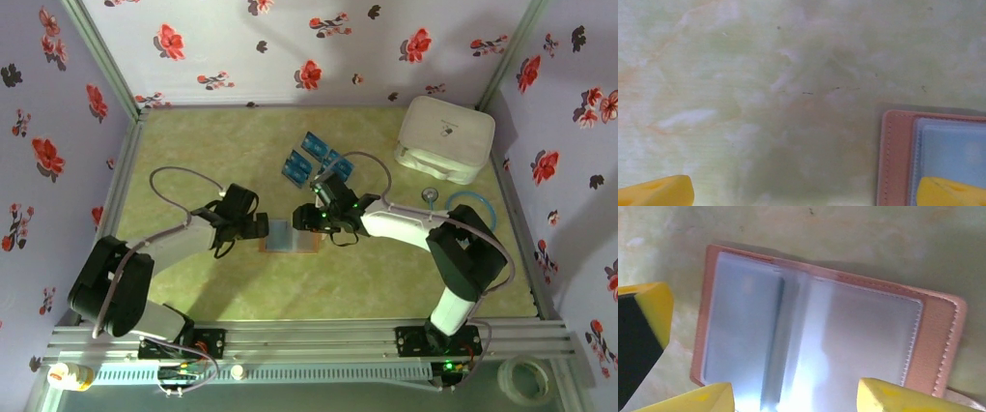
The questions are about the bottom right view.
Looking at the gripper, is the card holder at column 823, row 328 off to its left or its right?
right
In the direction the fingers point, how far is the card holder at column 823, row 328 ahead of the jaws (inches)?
2.2
